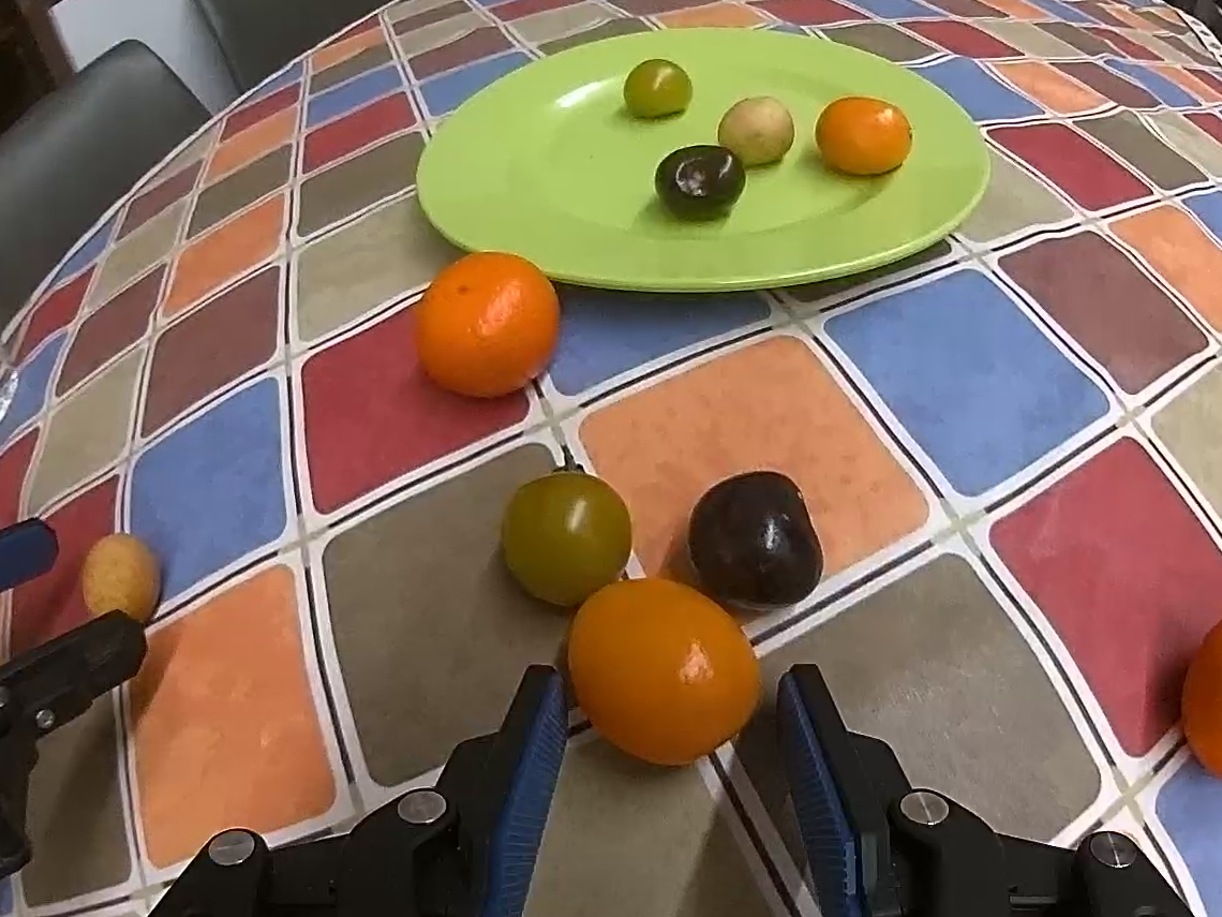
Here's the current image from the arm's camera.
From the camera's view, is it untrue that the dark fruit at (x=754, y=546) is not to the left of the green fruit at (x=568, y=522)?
No.

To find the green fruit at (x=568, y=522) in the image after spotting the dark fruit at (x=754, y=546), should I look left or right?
Left.

